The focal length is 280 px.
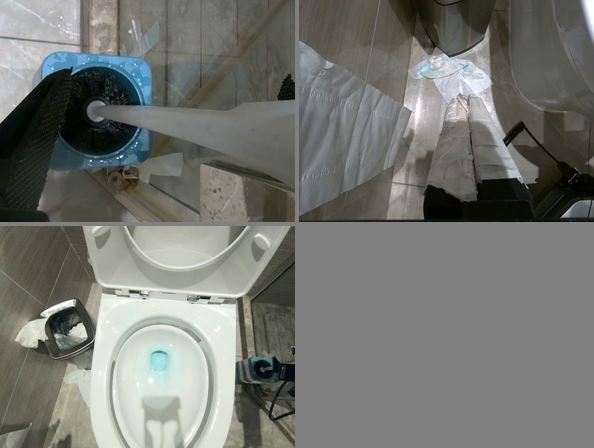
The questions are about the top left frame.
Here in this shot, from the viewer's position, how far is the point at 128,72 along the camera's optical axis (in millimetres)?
261

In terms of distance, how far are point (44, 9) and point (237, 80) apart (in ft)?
1.154

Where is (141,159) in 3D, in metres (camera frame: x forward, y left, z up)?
(0.268, 0.006, -0.045)

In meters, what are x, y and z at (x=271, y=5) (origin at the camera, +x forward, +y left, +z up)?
(0.565, -0.255, 0.216)

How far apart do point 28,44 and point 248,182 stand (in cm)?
33.7

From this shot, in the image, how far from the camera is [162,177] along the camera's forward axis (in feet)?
0.905

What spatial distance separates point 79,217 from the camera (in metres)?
0.420

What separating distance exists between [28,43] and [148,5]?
0.633 ft

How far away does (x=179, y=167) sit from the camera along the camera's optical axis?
0.246m

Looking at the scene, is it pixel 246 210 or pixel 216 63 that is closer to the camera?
pixel 246 210

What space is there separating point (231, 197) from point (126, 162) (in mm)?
109

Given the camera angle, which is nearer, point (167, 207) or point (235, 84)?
point (167, 207)

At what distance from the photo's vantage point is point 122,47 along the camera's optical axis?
37.8 cm

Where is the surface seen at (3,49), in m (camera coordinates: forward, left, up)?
(0.369, 0.191, 0.081)

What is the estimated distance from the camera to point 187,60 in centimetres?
47.6

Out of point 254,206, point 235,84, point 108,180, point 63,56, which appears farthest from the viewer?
point 235,84

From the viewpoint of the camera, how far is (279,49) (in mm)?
575

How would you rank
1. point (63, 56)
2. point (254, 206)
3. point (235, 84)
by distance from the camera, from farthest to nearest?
point (235, 84), point (63, 56), point (254, 206)

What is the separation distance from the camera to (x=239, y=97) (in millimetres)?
523

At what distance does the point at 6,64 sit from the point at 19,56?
0.065 ft

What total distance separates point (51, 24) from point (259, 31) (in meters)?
0.391

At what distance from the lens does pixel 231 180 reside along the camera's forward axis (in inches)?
7.12
